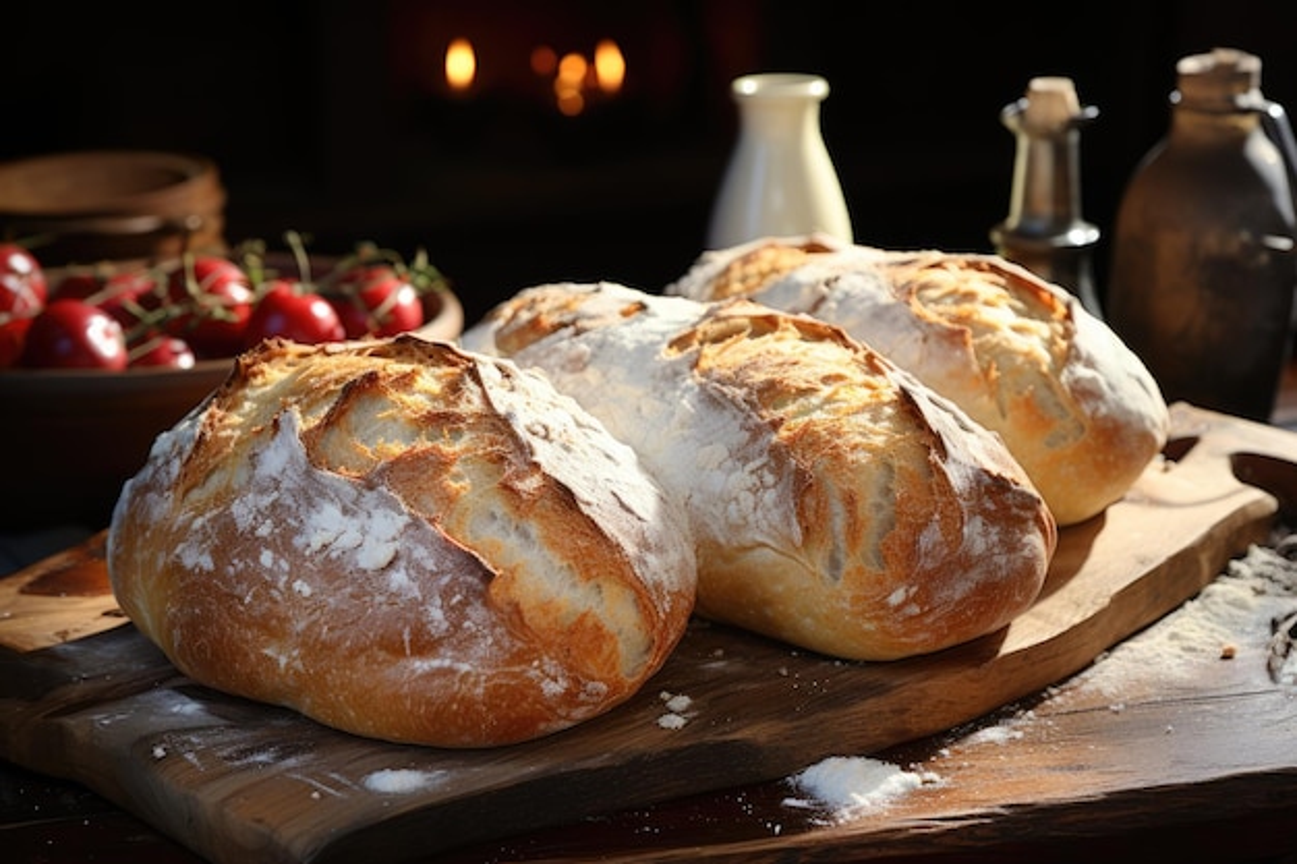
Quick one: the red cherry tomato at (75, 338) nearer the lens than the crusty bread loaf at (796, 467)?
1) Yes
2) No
2) No
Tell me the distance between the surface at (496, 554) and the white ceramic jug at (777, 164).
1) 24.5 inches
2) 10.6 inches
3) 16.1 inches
3) 16.1 inches
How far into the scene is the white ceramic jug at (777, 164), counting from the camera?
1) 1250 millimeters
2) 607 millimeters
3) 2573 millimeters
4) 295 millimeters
1) 1250 millimeters
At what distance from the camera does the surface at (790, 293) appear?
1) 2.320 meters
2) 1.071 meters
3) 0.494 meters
2) 1.071 meters
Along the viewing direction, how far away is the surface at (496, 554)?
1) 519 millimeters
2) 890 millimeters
2) 890 millimeters
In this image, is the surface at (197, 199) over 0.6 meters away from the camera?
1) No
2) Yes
2) Yes
